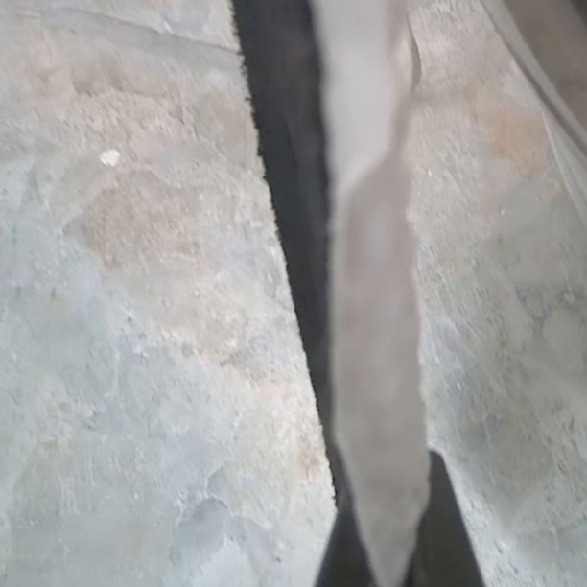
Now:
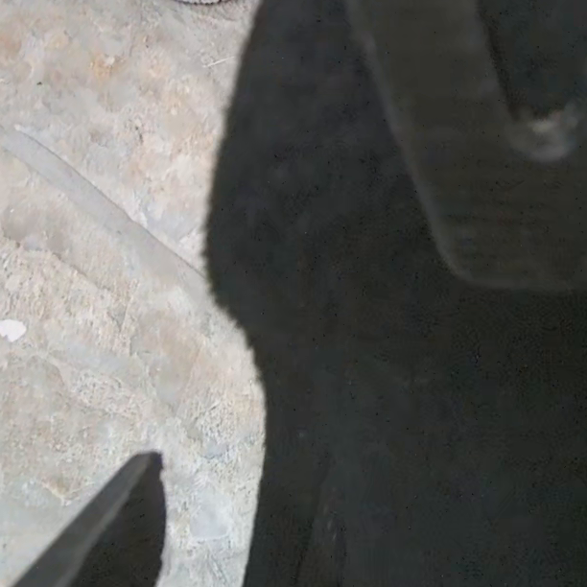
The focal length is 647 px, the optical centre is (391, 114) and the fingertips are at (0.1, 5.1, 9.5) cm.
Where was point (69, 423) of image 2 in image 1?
[173, 205]
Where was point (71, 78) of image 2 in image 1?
out of view
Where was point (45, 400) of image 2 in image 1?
[151, 196]
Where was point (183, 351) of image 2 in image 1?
[235, 117]
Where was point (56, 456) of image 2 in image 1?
[173, 231]
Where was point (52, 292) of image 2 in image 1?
[125, 117]
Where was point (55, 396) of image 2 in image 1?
[157, 191]
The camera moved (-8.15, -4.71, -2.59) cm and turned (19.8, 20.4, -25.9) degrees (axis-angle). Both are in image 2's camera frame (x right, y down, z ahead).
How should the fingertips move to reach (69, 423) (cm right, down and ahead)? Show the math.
Same point in image 1: (173, 205)
Lens distortion: small
Corrected for the turn = (173, 205) rotated by (-19.8, -20.4, 25.9) degrees = (-255, 289)
Disparity in x = -255 - 69 = -324 px
Pixels from centre = -255 - 391 = -646 px
Depth = (focal length * move right - pixels from centre * move ahead) / disparity = (647 * (-8.15) - (-646) * (-2.59)) / (-324) = (-5273.05 - 1673.14) / (-324) = -6946.19 / (-324) = 21.4 cm
Right of the camera ≈ -10.6 cm
Down from the camera ≈ 9.5 cm
Offset = (right, down, depth) - fingertips = (-10.6, 9.5, 21.4) - (0.1, 5.1, 9.5) = (-10.7, 4.4, 11.9) cm
Between the fingers? no
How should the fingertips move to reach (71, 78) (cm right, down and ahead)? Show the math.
Same point in image 1: out of view, so can't triangulate
Estimated depth ≈ 29.1 cm
Right of the camera = (x - centre x) * depth / focal length = (71 - 391) * 29.1 / 647 = -14.4 cm
Down from the camera = (y - centre y) * depth / focal length = (78 - 114) * 29.1 / 647 = -1.6 cm
Offset = (right, down, depth) - fingertips = (-14.4, -1.6, 29.1) - (0.1, 5.1, 9.5) = (-14.5, -6.7, 19.6) cm
Between the fingers? no
